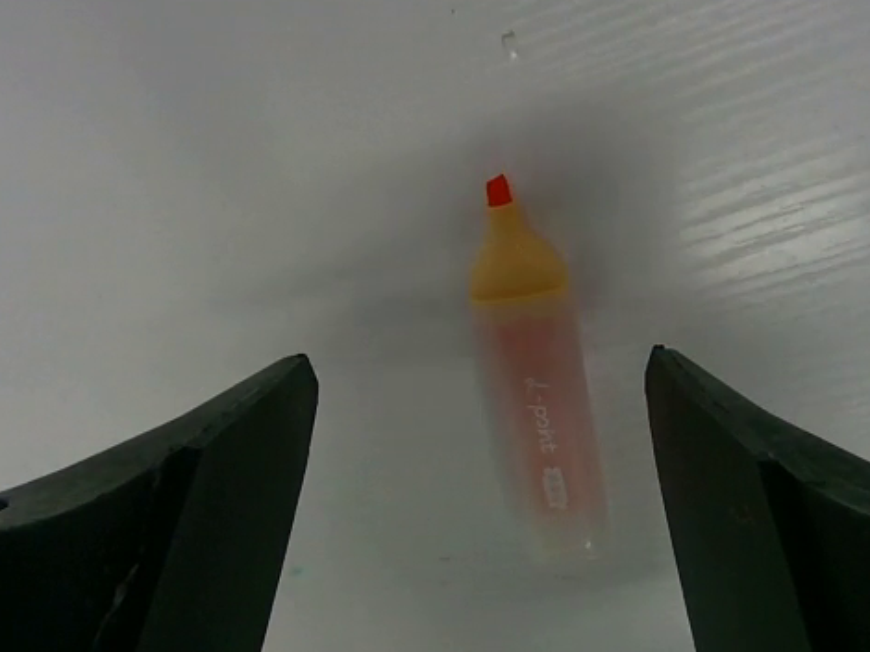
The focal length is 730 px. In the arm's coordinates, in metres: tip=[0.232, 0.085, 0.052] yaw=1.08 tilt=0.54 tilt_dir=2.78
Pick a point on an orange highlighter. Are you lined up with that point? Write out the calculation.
Orange highlighter: pixel (524, 310)
Where the gripper would land: (491, 321)
Error right in the picture ≈ 0.008 m
Error up in the picture ≈ 0.003 m
Picture right, in the arm's axes = (cos(yaw), sin(yaw)) = (cos(1.08), sin(1.08)) = (0.471, 0.882)
Picture up, in the arm's axes = (-sin(yaw), cos(yaw)) = (-0.882, 0.471)
Move = error right × picture right + error up × picture up = 0.008 × (0.471, 0.882) + 0.003 × (-0.882, 0.471) = (0.001, 0.008) m
New position = tip + move = (0.232, 0.085) + (0.001, 0.008) = (0.233, 0.093) m
Length of the move = √(0.001² + 0.008²) = 0.008 m
Lined up (within 0.02 m)? 0.008 < 0.02, so yes
